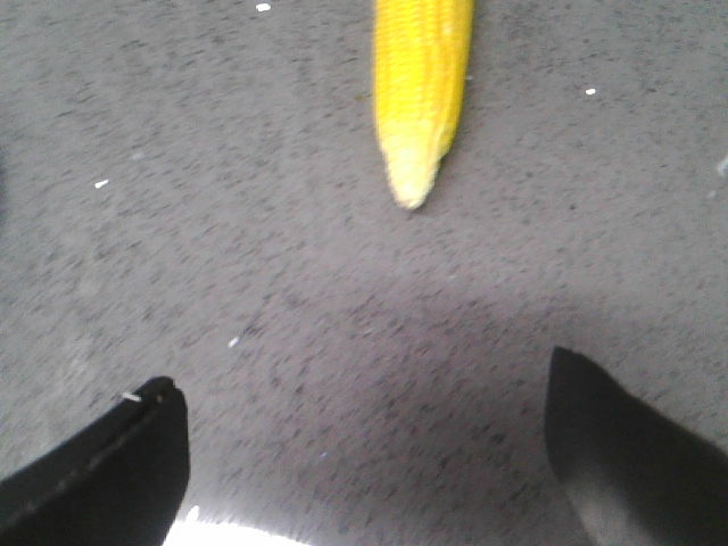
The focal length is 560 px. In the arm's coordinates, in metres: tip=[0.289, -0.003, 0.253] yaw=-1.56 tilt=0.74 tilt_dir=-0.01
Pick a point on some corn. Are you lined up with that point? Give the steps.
Corn: at (421, 34)
Where the gripper would land, going straight down: (368, 452)
Error right in the picture ≈ 0.029 m
Error up in the picture ≈ 0.190 m
Picture right, in the arm's axes = (cos(yaw), sin(yaw)) = (cos(-1.56), sin(-1.56)) = (0.011, -1.000)
Picture up, in the arm's axes = (-sin(yaw), cos(yaw)) = (1.000, 0.011)
Move = error right * picture right + error up * picture up = 0.029 * (0.011, -1.000) + 0.190 * (1.000, 0.011) = (0.190, -0.027) m
New position = tip + move = (0.289, -0.003) + (0.190, -0.027) = (0.479, -0.030) m
Distance to move = sqrt(0.190^2 + (-0.027)^2) = 0.192 m
Lined up (within 0.02 m)? 0.192 >= 0.02, so no
